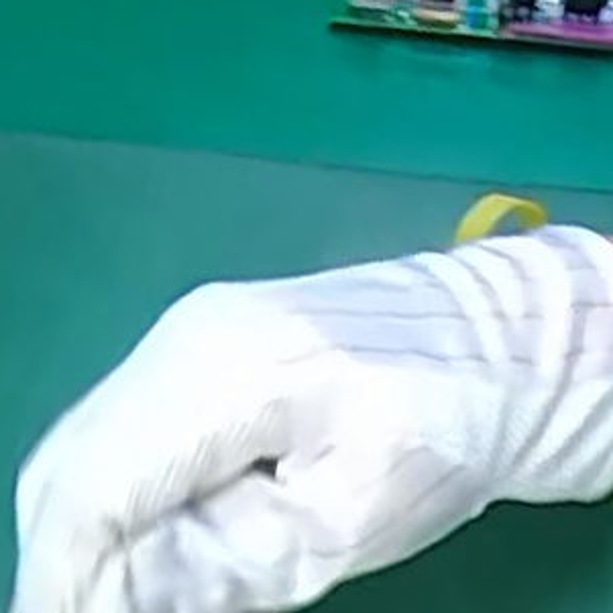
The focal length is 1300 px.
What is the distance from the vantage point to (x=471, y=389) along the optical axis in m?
0.26

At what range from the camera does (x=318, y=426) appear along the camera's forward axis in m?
0.25

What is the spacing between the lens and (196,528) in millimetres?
247

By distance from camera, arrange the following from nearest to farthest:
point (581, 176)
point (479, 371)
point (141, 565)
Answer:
point (141, 565)
point (479, 371)
point (581, 176)

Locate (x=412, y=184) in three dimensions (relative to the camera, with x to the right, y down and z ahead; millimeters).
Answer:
(36, -42, 440)

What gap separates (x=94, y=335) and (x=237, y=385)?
136 mm

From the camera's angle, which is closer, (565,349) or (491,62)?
(565,349)

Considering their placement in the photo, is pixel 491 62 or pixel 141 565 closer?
pixel 141 565

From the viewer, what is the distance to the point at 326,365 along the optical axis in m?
0.25

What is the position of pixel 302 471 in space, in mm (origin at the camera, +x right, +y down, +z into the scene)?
(0, 31, 250)

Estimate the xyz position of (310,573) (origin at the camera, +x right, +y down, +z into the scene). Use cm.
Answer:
(0.1, 5.0, 25.1)

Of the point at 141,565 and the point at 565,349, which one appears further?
the point at 565,349

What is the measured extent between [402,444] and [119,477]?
0.05 m

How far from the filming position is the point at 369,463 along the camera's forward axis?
249 mm

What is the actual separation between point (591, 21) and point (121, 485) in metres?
0.29

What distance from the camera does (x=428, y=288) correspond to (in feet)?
0.90

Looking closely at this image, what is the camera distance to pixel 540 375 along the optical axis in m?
0.27

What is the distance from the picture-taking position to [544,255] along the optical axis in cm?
29.3

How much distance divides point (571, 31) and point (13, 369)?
23.2 cm

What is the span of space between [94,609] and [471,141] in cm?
25.5

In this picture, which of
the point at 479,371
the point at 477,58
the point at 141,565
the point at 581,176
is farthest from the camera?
the point at 477,58

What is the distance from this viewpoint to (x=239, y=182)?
433 mm
